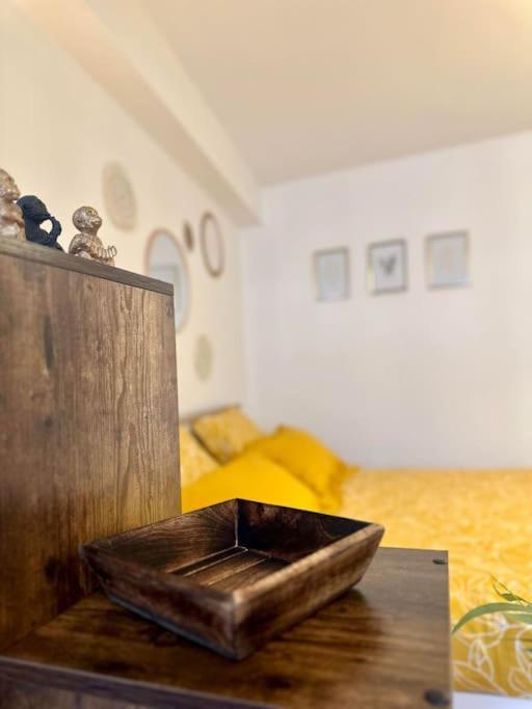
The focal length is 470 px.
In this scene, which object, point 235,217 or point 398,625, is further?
point 235,217

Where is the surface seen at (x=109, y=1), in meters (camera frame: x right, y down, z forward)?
(-0.50, -1.13, 1.49)

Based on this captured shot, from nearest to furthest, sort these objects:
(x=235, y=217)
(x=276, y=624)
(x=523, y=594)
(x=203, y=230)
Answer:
(x=276, y=624), (x=523, y=594), (x=203, y=230), (x=235, y=217)

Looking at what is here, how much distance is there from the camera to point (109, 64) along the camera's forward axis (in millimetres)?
1648

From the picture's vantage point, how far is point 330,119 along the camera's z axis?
8.38 feet

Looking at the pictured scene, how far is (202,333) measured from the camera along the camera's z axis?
107 inches

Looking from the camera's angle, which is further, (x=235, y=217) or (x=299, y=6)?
(x=235, y=217)

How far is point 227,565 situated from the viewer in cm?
76

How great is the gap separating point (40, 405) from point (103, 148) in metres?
1.51

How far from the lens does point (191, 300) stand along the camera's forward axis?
8.48 ft

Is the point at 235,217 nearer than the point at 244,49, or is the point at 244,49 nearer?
the point at 244,49

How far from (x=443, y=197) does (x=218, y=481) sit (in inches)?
95.1

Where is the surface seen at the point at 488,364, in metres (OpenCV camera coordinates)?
(1.40, 0.07, 2.94)

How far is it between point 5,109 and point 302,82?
1398 millimetres

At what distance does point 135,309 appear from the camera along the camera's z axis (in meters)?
0.80

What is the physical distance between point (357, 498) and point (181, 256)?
149cm

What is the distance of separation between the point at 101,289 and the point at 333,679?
1.96 ft

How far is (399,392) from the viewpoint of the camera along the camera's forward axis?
313 centimetres

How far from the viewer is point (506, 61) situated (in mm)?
2129

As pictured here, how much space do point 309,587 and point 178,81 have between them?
210cm

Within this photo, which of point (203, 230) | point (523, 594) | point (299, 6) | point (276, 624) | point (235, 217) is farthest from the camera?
point (235, 217)

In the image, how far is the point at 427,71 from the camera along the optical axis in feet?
7.09

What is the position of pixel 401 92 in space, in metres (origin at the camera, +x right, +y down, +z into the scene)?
(0.67, -1.30, 2.33)
